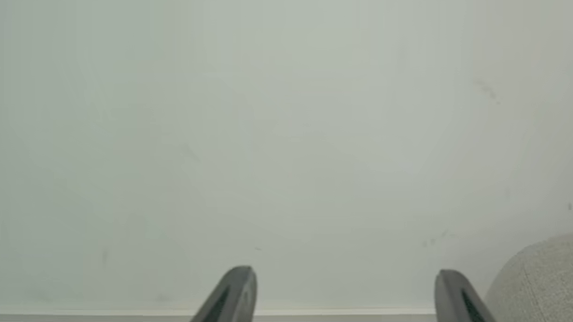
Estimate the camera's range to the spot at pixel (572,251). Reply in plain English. Relative to the camera, the spot at pixel (572,251) sits at a depth of 36.9 centimeters.
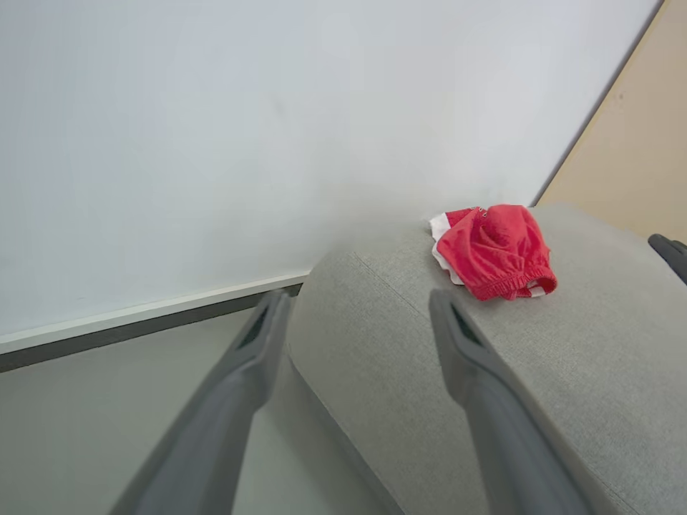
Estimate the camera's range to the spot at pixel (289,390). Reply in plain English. Relative to the camera, the spot at pixel (289,390) sits at a depth of 64.3 centimeters.
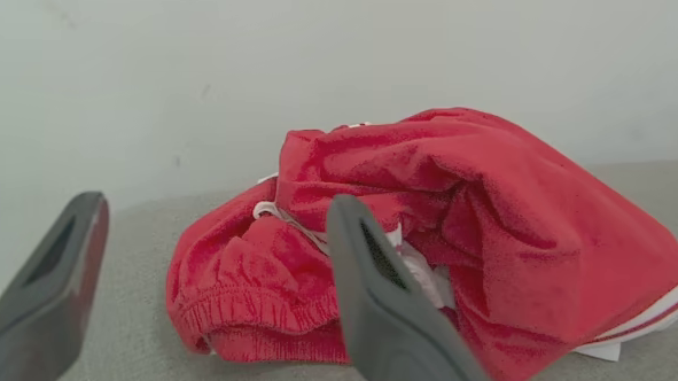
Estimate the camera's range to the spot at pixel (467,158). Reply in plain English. Relative to the camera, the spot at pixel (467,158) sits at a depth of 24.6 centimeters.
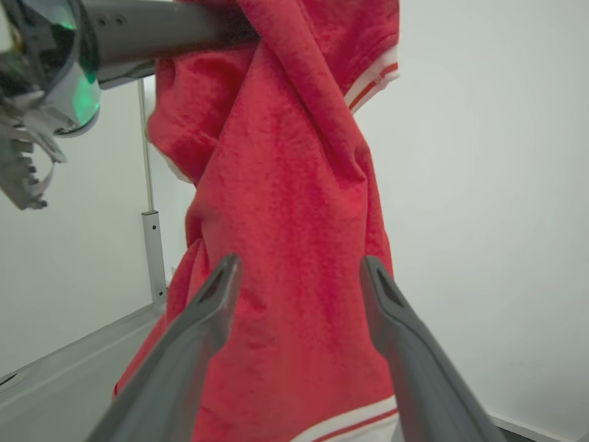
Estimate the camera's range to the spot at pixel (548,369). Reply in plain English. Relative to the camera, the spot at pixel (548,369) sits at a depth of 51.9 centimeters.
